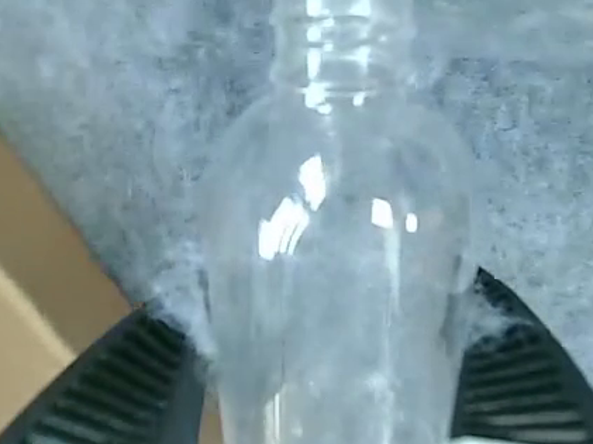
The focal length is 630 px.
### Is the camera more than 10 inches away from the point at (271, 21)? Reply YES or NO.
NO.

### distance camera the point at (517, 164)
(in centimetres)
18.4 centimetres.

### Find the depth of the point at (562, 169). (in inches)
7.2 inches.

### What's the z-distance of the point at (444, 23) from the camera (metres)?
0.166 metres.

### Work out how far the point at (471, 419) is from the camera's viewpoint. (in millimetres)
85 millimetres.

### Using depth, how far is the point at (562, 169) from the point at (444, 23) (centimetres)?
5.5 centimetres.

